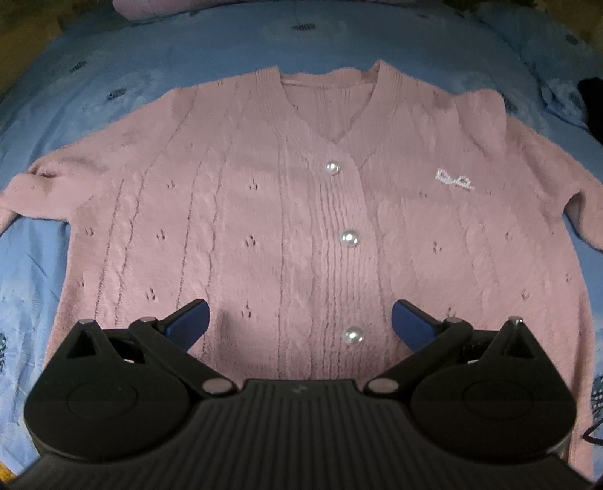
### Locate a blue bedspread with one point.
226,49

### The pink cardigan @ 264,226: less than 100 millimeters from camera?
nope

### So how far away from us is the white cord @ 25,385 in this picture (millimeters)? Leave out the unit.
no white cord in view

